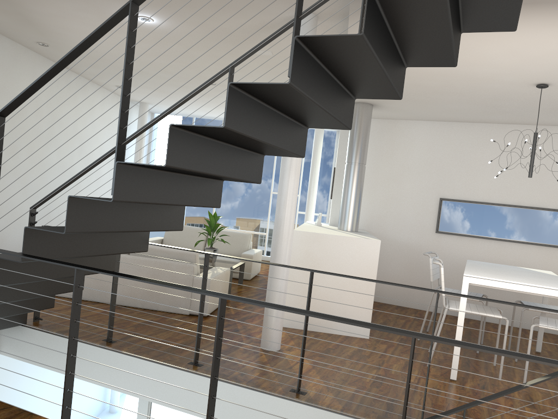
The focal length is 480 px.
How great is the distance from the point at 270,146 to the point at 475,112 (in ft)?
11.2

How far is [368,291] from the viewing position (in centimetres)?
410

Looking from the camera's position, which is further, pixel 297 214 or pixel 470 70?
pixel 297 214

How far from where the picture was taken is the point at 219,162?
2303 mm

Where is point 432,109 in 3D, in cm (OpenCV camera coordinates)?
(159, -117, 501)

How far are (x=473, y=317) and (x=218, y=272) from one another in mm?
2960

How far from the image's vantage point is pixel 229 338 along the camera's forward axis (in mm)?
3666

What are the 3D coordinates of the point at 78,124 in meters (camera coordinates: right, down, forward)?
(-2.65, -1.28, 6.37)

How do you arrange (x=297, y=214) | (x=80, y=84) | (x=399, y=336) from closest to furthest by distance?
(x=399, y=336), (x=80, y=84), (x=297, y=214)

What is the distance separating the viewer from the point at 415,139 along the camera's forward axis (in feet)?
18.7

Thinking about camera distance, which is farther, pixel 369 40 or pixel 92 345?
pixel 92 345

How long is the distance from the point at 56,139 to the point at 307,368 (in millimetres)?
4458

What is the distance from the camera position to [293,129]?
97.0 inches

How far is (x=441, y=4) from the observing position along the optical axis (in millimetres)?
1703

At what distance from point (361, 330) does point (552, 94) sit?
8.22 ft

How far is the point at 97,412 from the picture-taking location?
778cm

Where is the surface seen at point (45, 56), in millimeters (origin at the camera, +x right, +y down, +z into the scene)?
(-2642, -1872, 5465)

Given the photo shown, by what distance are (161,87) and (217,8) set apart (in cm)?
318

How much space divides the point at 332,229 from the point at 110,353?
2660 millimetres

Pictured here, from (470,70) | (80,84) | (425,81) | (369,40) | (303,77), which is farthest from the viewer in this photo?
(80,84)

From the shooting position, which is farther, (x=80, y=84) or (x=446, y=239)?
(x=80, y=84)

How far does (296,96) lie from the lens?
1.91 meters

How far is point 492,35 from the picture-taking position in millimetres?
2881
